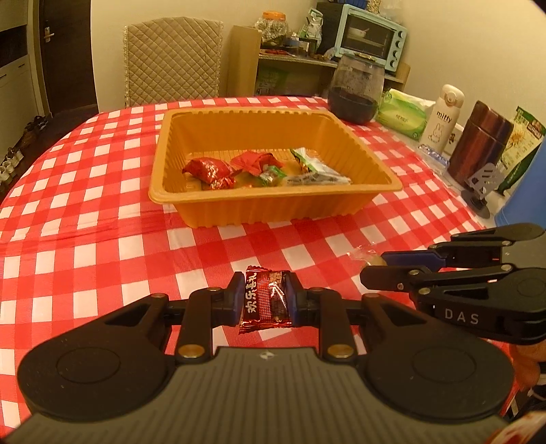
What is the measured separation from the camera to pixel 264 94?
1322 millimetres

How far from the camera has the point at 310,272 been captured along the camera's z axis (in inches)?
9.91

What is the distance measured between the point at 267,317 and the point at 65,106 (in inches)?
131.39

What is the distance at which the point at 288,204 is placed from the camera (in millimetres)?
264

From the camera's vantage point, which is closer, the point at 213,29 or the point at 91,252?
the point at 91,252

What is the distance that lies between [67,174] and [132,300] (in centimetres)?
26.0

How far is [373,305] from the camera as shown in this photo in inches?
3.31

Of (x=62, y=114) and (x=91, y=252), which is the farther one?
(x=62, y=114)

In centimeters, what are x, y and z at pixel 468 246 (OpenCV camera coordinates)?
(14.9, 2.3, 14.2)

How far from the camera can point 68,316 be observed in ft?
0.56

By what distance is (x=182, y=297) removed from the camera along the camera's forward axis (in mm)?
212

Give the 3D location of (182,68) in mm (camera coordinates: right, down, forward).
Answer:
(-365, -639, 930)

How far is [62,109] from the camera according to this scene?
208.3 cm

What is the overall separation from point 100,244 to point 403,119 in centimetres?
71.1

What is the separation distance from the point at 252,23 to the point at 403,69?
0.88 m

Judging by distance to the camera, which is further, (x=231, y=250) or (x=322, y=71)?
(x=322, y=71)

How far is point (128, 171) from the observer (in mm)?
328
